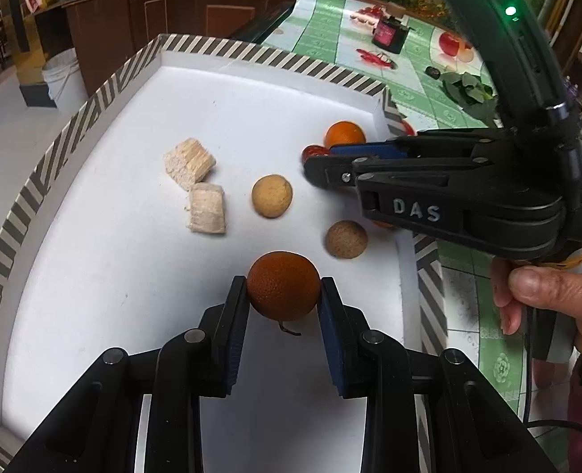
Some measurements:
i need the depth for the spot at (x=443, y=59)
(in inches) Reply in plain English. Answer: Relative to the camera, the spot at (x=443, y=59) sits at a depth of 16.5 in.
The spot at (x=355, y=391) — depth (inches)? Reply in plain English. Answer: The z-distance from the camera to the spot at (x=355, y=391) is 2.7 in.
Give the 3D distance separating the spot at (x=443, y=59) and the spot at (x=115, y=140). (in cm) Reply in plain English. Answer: The direct distance between the spot at (x=443, y=59) and the spot at (x=115, y=140) works out to 59.7 cm.
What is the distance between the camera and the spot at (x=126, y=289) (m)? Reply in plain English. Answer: Seen from the camera, the spot at (x=126, y=289) lies at a depth of 0.120 m.
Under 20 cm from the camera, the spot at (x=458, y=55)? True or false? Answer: false
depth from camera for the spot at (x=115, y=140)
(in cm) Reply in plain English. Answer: Along the camera's viewing axis, the spot at (x=115, y=140) is 15.7 cm out.
